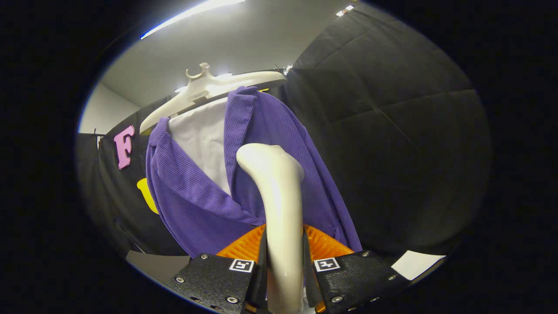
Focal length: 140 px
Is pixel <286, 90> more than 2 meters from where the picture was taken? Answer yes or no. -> No
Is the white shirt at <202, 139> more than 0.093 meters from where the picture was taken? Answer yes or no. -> Yes
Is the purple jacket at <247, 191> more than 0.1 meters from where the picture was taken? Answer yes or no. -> Yes
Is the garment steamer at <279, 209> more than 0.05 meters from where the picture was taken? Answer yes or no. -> Yes
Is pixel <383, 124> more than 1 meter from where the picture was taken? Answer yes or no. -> No
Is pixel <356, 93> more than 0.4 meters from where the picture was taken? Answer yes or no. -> Yes
